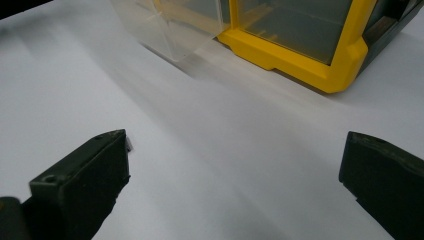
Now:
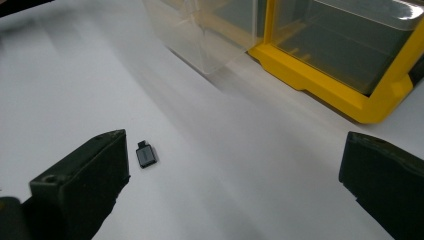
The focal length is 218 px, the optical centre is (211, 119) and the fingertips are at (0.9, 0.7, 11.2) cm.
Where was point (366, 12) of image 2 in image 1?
out of view
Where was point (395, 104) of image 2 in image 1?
[355, 68]
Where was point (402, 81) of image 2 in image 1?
[356, 44]
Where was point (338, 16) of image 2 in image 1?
out of view
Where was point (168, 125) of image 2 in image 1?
[145, 119]
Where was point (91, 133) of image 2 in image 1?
[75, 134]
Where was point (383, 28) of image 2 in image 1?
[336, 1]
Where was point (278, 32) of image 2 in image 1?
[244, 16]
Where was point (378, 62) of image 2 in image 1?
[334, 32]
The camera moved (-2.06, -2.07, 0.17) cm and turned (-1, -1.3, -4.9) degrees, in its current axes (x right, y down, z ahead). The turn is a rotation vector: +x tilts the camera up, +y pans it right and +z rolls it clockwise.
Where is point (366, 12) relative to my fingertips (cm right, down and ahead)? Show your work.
In image 1: out of view, so can't triangulate
Depth: about 14.4 cm
Right of the camera = (x - centre x) * depth / focal length = (366 - 211) * 14.4 / 218 = 10.2 cm
Down from the camera = (y - centre y) * depth / focal length = (12 - 119) * 14.4 / 218 = -7.1 cm
Offset = (right, down, depth) - fingertips = (10.2, -7.1, 14.4) - (0.9, 0.7, 11.2) = (9.3, -7.8, 3.2) cm
Would the fingertips close on that exact spot? no
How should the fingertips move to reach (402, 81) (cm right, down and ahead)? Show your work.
In image 1: (356, 44)
Lens distortion: small
Corrected for the turn = (356, 44) rotated by (1, 1.3, 4.9) degrees = (370, 52)
Parallax in x = 370 - 402 = -32 px
Pixels from centre = 370 - 211 = 159 px
Depth = (focal length * move right - pixels from centre * move ahead) / parallax = (218 * (-2.06) - 159 * 0.17) / (-32) = (-449.08 - 27.03) / (-32) = -476.11 / (-32) = 14.9 cm
Right of the camera = (x - centre x) * depth / focal length = (402 - 211) * 14.9 / 218 = 13.1 cm
Down from the camera = (y - centre y) * depth / focal length = (81 - 119) * 14.9 / 218 = -2.6 cm
Offset = (right, down, depth) - fingertips = (13.1, -2.6, 14.9) - (0.9, 0.7, 11.2) = (12.2, -3.3, 3.7) cm
Would the fingertips close on that exact spot? no
